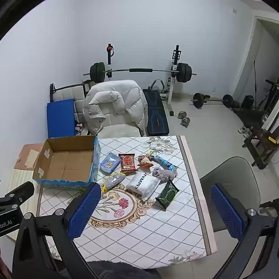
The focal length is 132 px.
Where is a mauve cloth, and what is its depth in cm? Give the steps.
Location: (163, 174)
Edges: (152, 172), (174, 178)
Apparent span = sqrt((174 - 152)^2 + (178 - 172)^2) = 23 px
Physical span ≈ 11.3 cm
Depth = focal length * physical span / apparent span = 132 * 11.3 / 23 = 64.9 cm
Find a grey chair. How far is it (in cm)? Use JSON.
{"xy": [231, 184], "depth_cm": 65.3}
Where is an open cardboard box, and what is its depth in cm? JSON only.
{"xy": [68, 162], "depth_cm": 63.1}
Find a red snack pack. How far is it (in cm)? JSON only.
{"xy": [127, 162], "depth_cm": 67.0}
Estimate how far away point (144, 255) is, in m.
0.405
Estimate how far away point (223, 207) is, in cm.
9.3
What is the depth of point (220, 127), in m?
2.157
